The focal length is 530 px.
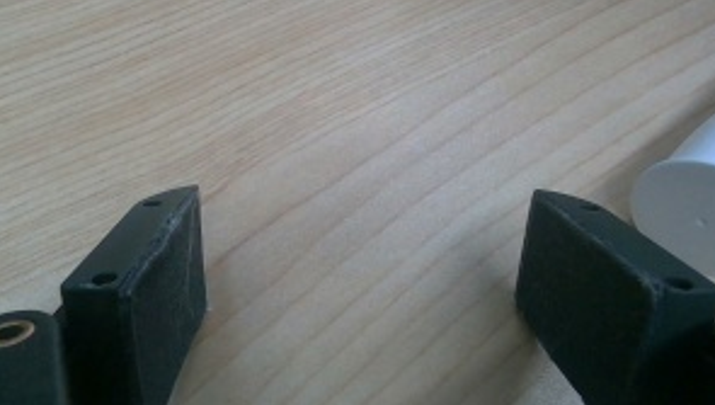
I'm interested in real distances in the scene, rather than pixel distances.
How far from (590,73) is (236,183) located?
0.093 metres

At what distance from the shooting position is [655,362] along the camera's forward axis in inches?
2.63

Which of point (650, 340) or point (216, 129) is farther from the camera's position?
point (216, 129)

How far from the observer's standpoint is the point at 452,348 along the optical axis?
102mm

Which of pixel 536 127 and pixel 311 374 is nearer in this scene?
pixel 311 374

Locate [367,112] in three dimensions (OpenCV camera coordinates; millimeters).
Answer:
(2, -22, 128)

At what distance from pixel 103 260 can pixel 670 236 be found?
0.105m

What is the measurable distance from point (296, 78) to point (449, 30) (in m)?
0.044

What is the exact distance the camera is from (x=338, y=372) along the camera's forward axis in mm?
98

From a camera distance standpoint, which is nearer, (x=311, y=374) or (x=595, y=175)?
(x=311, y=374)

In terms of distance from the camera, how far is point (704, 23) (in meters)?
0.151

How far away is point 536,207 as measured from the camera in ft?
0.294

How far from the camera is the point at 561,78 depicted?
138 millimetres

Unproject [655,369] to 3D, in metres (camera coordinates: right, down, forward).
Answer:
(0.036, 0.021, 0.067)

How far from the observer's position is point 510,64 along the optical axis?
0.139 m

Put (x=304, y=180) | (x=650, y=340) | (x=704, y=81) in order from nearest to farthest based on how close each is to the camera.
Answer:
(x=650, y=340) → (x=304, y=180) → (x=704, y=81)

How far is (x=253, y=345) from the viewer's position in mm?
99

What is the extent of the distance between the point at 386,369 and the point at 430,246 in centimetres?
2.8

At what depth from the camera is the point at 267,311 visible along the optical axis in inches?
4.04

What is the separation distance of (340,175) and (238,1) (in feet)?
0.206

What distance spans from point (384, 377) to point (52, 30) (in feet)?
0.401

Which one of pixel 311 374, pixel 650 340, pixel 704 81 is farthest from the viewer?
pixel 704 81

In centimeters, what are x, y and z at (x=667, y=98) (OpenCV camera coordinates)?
(7.7, -2.6, 13.7)
